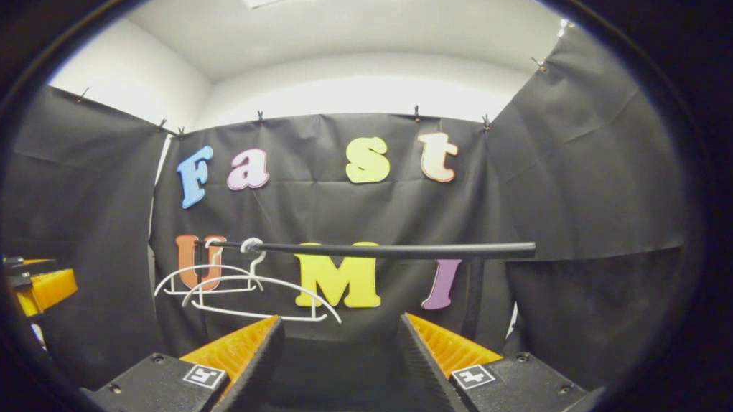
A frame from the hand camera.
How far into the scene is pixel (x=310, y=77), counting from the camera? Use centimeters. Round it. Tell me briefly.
Approximately 174 cm.
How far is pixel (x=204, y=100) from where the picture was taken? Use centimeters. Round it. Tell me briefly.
About 181 cm from the camera.
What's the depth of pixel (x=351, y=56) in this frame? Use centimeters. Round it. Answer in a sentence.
The camera is 181 cm from pixel (x=351, y=56).
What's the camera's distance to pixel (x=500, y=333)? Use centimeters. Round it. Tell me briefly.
Maybe 80 cm.
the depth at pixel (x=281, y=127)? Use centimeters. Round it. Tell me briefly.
Approximately 105 cm.
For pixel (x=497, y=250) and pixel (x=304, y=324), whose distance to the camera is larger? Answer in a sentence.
I'd go with pixel (x=304, y=324).
